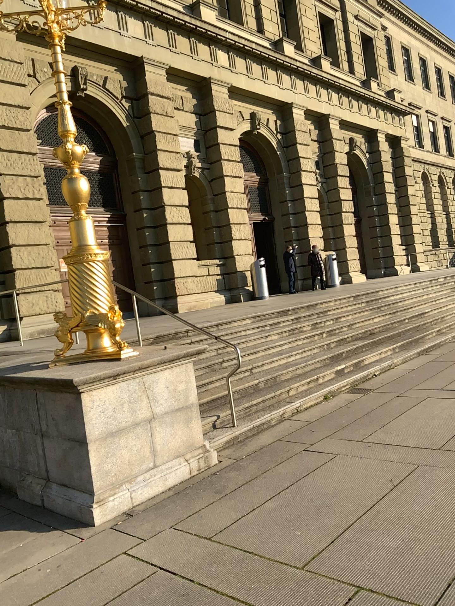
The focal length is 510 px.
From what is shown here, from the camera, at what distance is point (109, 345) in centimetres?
463

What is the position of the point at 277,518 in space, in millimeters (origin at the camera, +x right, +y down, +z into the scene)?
(349, 1526, 3469)

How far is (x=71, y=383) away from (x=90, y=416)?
0.31m

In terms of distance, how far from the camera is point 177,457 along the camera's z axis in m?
4.56

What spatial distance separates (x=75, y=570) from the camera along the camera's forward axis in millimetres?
3162

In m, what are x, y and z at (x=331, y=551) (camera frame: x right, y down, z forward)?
(0.61, 1.49, 2.94)

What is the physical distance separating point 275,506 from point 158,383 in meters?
1.45

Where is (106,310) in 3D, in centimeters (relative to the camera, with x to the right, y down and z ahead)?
(-109, 13, 462)

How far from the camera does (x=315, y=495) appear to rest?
3756 mm

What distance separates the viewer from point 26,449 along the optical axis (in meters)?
4.50

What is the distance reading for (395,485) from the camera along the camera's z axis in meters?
3.73

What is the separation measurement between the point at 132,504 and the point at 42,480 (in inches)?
35.9

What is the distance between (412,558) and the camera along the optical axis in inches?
109

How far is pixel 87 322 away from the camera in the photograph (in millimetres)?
4641

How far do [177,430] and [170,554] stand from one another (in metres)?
1.45

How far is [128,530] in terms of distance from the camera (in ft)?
12.0
